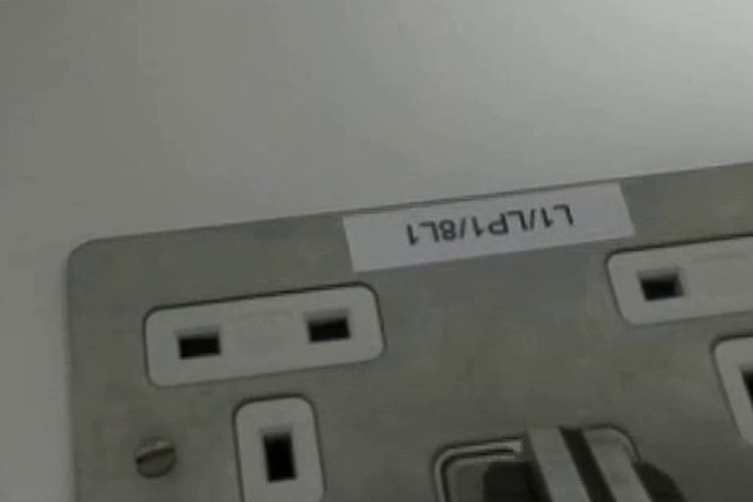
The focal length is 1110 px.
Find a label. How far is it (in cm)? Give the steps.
Location: (486, 229)
Edge pixels: (348, 244), (627, 210)
Size in the image = sqrt((627 - 348)**2 + (244 - 210)**2) = 281 px
Actual size ~ 5.1 cm
Depth = focal length * actual size / size in the image = 1110 * 5.1 / 281 = 20.1 cm
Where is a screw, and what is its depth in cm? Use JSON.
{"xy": [156, 455], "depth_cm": 18.0}
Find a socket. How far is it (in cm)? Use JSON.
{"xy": [502, 358], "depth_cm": 18.8}
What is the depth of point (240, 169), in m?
0.206
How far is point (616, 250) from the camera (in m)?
0.198
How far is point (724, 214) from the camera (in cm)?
20.2
